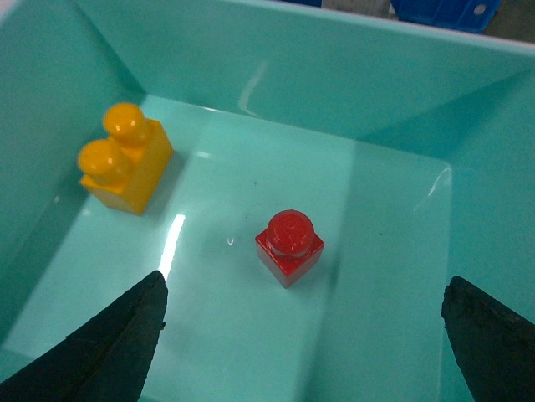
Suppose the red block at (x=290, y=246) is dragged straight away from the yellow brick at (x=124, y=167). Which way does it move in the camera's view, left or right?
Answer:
Right
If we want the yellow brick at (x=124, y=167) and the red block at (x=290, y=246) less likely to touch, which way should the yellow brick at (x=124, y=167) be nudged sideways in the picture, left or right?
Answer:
Left
